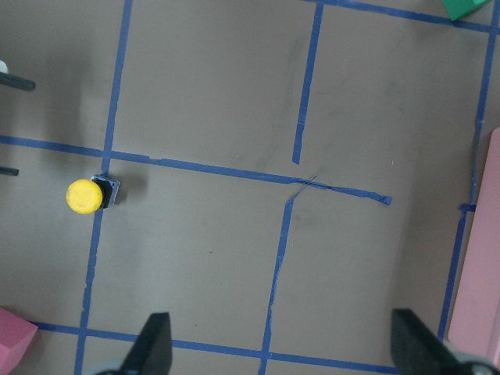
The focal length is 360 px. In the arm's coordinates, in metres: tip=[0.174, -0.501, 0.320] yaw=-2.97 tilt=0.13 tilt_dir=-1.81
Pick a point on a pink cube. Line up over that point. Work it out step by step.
Pink cube: pixel (18, 331)
Spot straight below the gripper: (251, 235)
Gap right in the picture ≈ -0.292 m
Gap up in the picture ≈ -0.110 m
Picture right, in the arm's axes = (cos(yaw), sin(yaw)) = (cos(-2.97), sin(-2.97)) = (-0.985, -0.171)
Picture up, in the arm's axes = (-sin(yaw), cos(yaw)) = (0.171, -0.985)
Move = gap right × picture right + gap up × picture up = -0.292 × (-0.985, -0.171) + (-0.110) × (0.171, -0.985) = (0.269, 0.158) m
Goal = tip + move = (0.174, -0.501) + (0.269, 0.158) = (0.443, -0.343) m
Distance to move = √(0.269² + 0.158²) = 0.312 m
Lined up to begin with (within 0.02 m)? 0.312 ≥ 0.02, so no
